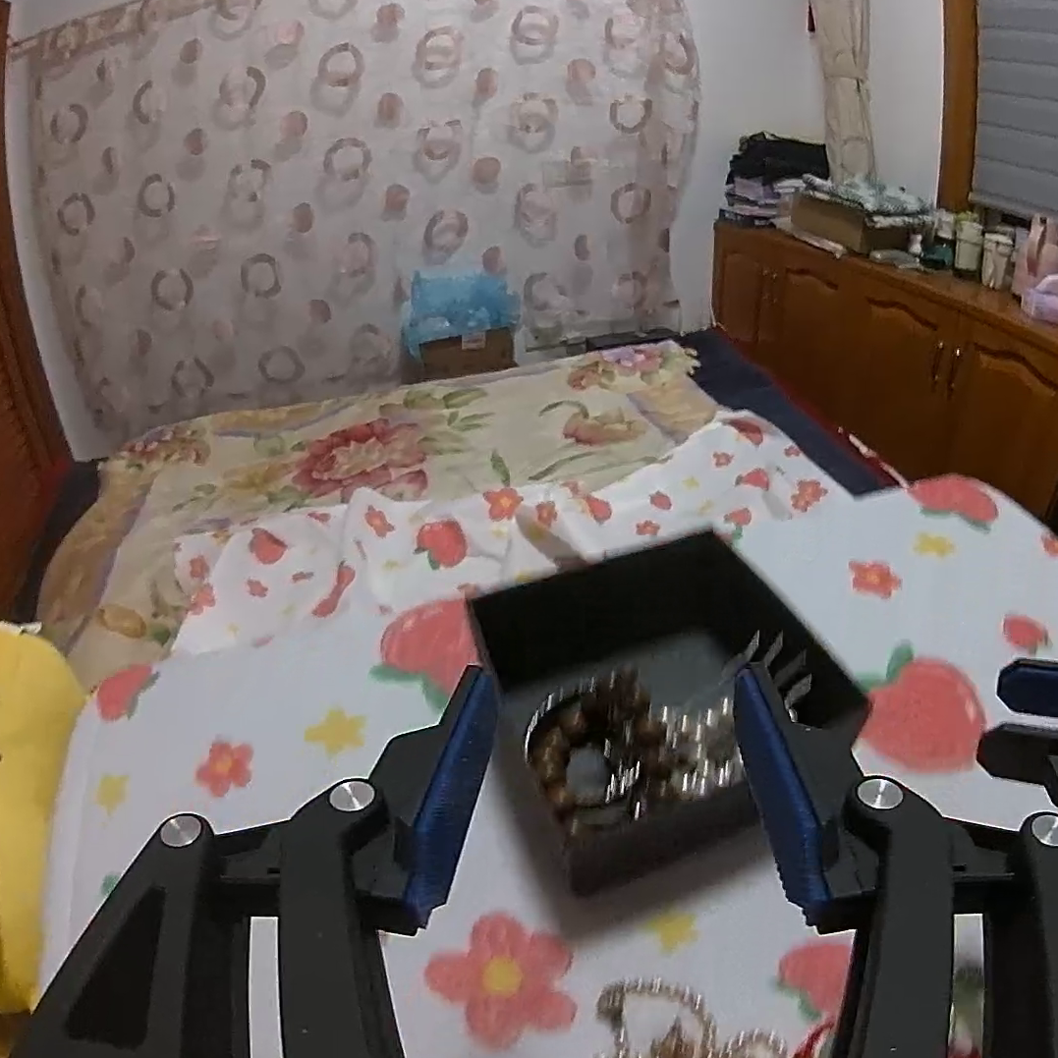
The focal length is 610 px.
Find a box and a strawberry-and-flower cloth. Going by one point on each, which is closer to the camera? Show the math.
Box: at (478, 354), depth ≈ 178.4 cm
Strawberry-and-flower cloth: at (925, 584), depth ≈ 34.8 cm
Depths: 34.8 < 178.4
Closer to the camera: strawberry-and-flower cloth
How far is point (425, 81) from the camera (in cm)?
145.4
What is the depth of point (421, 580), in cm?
75.4
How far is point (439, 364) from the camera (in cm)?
176.7
